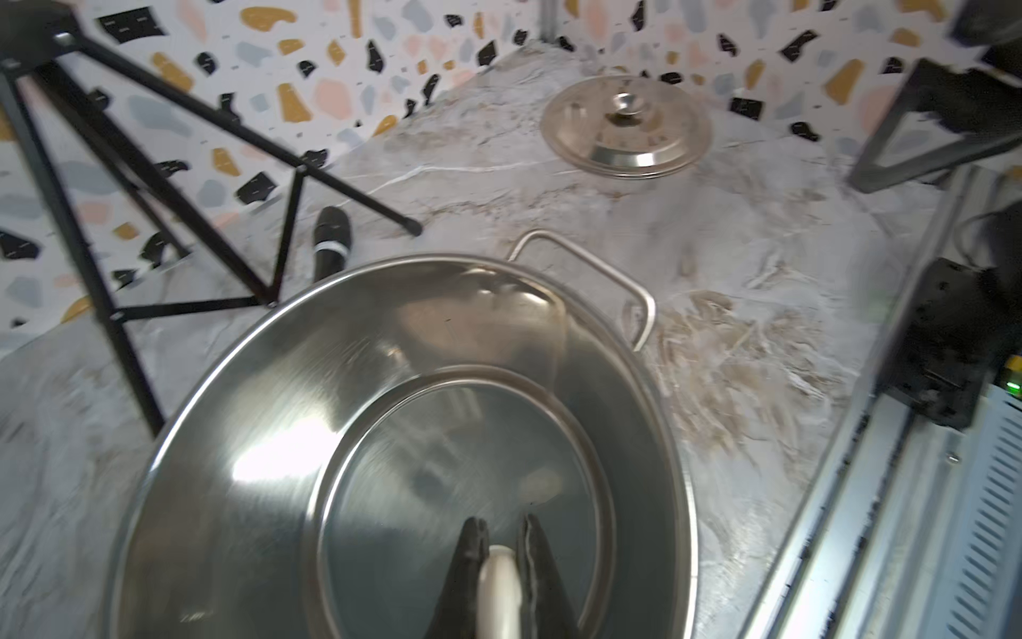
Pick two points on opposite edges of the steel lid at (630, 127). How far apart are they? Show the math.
True size ≈ 26.6 cm
Endpoints: (541, 127), (710, 127)
Size in pixels = 710 - 541 = 169 px
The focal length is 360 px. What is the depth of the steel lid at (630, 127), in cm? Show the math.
Distance from the camera = focal length × true size / size in pixels = 360 × 26.6 / 169 = 56.7 cm
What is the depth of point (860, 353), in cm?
37.1
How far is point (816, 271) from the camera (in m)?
0.424
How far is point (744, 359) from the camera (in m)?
0.372
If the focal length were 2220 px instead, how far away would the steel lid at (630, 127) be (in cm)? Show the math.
Distance from the camera = focal length × true size / size in pixels = 2220 × 26.6 / 169 = 349.4 cm
